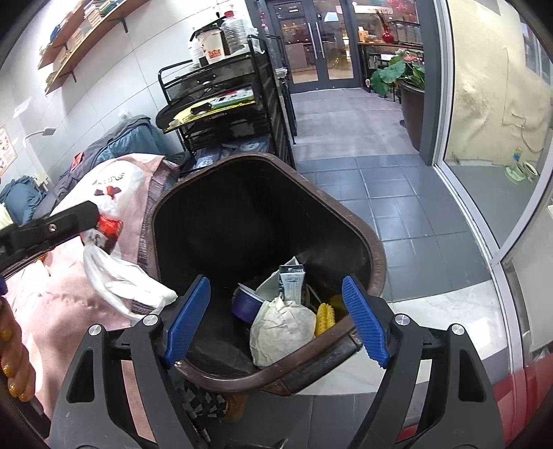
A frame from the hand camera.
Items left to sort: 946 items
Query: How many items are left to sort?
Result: There are 946 items left to sort.
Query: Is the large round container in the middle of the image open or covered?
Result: It is open.
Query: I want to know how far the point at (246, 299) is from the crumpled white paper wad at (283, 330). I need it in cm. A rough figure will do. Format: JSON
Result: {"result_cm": 12}
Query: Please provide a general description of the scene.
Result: A large dark brown bin holding a few discarded items occupies the middle of an indoor space with a grey tiled floor. Two black gripper fingers with blue tips extend in from the bottom, and a black shelving rack stands behind the bin. Glass doors and a potted plant are visible in the background.
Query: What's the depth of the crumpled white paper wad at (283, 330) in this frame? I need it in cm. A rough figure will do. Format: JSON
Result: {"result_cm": 31}
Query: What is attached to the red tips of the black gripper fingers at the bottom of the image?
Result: The tips are blue, not red.
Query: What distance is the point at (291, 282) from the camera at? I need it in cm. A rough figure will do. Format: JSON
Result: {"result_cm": 36}
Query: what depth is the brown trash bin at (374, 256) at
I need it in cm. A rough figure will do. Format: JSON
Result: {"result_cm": 16}
